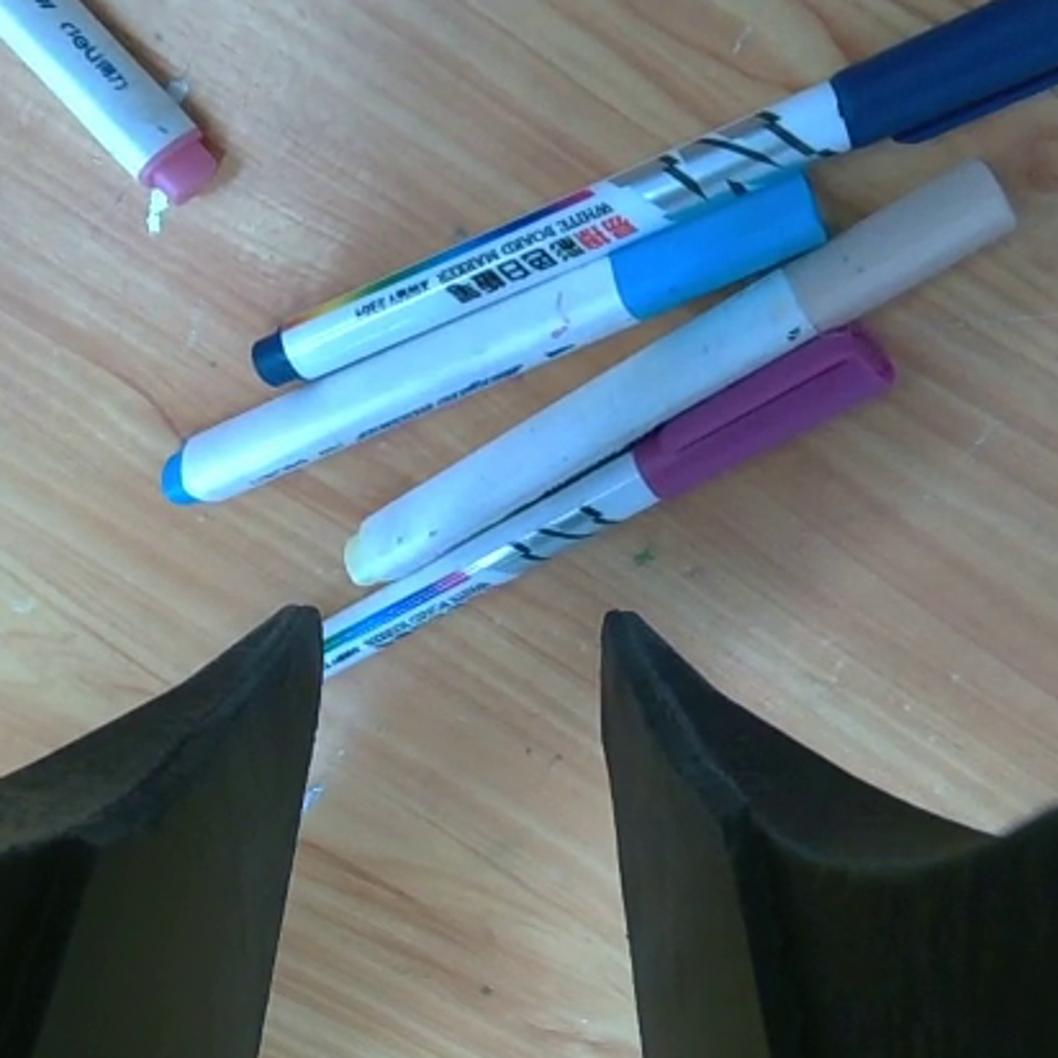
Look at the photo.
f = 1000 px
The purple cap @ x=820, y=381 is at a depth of 152 mm.
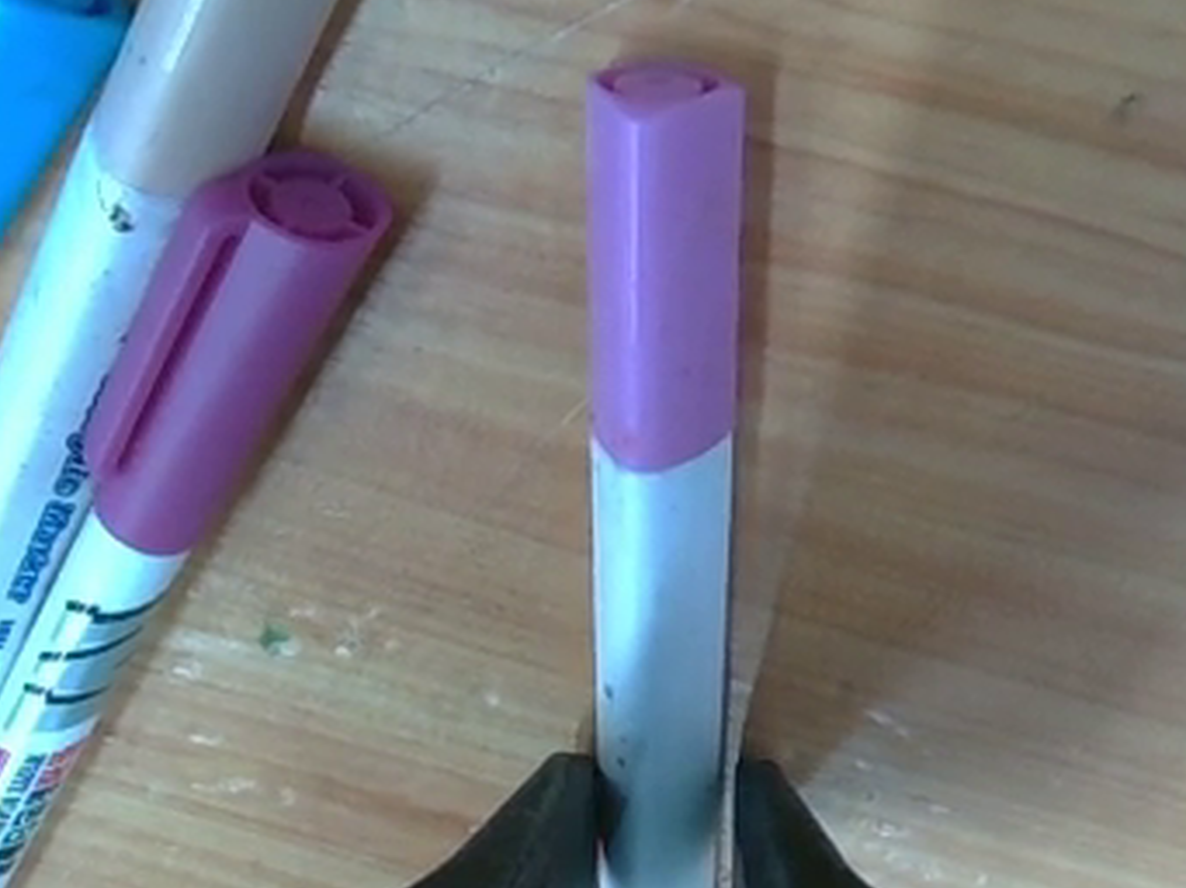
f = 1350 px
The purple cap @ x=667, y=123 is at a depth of 98 mm.
